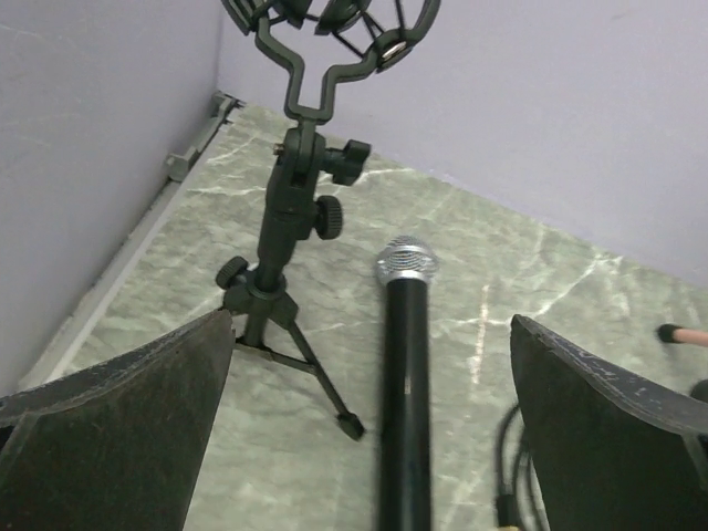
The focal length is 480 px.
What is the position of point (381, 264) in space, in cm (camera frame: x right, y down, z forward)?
(2.3, 0.0, 38.8)

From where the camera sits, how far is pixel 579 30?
15.06 inches

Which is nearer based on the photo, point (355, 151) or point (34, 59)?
point (355, 151)

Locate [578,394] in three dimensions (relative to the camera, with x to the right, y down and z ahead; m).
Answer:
(0.045, 0.026, 0.092)

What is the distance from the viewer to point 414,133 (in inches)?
19.22

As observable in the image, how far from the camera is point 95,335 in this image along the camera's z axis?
12.88 inches

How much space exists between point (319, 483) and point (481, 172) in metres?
0.347

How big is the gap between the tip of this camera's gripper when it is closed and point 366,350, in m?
0.230

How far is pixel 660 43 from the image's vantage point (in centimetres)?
37.3

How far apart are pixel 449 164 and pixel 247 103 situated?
22.0cm

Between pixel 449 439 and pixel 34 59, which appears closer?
pixel 34 59

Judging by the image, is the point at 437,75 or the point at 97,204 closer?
the point at 97,204

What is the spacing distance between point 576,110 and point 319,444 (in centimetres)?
36.8

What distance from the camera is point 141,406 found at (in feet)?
0.320

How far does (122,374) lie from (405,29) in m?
0.172

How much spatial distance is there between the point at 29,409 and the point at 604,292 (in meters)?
0.518

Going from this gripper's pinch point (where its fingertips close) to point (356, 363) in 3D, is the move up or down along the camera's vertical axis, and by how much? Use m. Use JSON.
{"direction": "down", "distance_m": 0.056}

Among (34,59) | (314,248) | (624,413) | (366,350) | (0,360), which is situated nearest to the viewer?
(624,413)

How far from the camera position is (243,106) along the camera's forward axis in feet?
1.635

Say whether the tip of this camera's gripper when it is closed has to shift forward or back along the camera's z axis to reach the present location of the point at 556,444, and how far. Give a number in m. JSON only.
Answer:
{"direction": "back", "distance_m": 0.046}

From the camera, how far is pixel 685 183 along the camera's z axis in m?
0.453

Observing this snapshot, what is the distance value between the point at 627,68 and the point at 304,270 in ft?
1.070

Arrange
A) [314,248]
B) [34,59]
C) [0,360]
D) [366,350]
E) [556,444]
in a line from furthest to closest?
[314,248]
[366,350]
[0,360]
[34,59]
[556,444]

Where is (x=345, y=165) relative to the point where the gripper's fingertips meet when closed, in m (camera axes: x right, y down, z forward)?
(-0.008, -0.060, 0.051)

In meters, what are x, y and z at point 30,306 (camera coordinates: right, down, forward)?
(-0.191, 0.025, 0.295)

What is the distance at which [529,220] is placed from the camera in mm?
519

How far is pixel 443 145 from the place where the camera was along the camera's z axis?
0.490m
